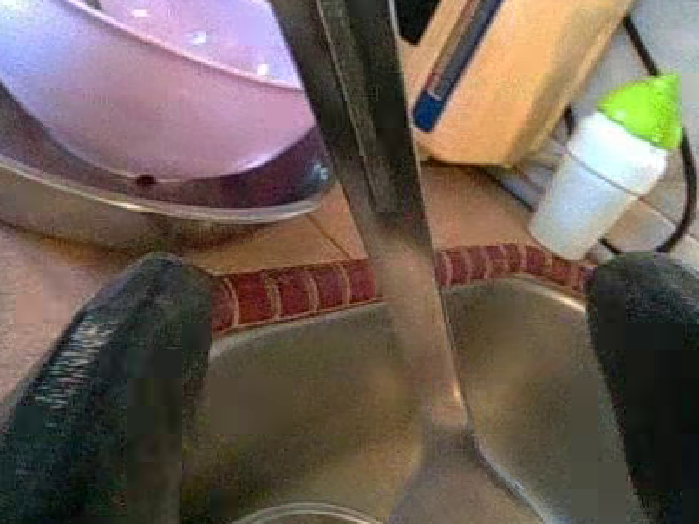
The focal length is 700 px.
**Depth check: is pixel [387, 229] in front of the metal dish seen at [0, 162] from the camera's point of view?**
yes

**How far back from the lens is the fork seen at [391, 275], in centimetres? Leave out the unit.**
9.6

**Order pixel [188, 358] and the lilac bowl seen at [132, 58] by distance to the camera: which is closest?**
pixel [188, 358]

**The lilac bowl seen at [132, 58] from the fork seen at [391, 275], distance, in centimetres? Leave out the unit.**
14.6

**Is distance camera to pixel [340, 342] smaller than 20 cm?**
no

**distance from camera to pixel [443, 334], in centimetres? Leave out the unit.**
10.6

